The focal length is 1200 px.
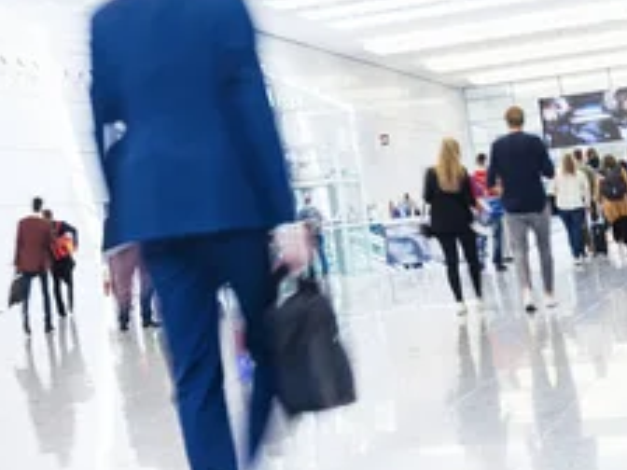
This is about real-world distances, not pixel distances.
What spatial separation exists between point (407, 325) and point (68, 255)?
6793 mm

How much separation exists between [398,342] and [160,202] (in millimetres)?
6678

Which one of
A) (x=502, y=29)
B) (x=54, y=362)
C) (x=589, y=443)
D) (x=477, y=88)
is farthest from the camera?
(x=477, y=88)

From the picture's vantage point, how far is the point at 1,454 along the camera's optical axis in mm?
5679

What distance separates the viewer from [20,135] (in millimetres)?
21053

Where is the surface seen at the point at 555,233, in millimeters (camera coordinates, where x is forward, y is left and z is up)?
(37482, -7049, 60)

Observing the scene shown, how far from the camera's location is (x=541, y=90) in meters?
48.9

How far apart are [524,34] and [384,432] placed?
3184cm

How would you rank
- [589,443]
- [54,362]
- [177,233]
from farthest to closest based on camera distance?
[54,362] → [589,443] → [177,233]

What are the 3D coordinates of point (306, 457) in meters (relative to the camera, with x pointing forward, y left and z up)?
(5.18, 0.04, -0.94)

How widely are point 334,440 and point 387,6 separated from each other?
80.6ft

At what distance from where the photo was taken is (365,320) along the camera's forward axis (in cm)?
1264

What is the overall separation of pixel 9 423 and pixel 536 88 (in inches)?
1738

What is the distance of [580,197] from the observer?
18.9m

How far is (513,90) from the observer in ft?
164

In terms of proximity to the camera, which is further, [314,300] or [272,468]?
[272,468]

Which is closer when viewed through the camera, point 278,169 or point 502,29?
point 278,169

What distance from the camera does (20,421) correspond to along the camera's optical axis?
6.82 m

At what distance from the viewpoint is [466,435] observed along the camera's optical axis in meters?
5.32

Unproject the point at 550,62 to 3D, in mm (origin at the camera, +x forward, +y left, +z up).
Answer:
(43882, -8110, 6028)

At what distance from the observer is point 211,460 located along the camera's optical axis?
3.42 m

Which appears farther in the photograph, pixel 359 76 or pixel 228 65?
pixel 359 76

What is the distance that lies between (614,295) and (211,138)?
977 cm
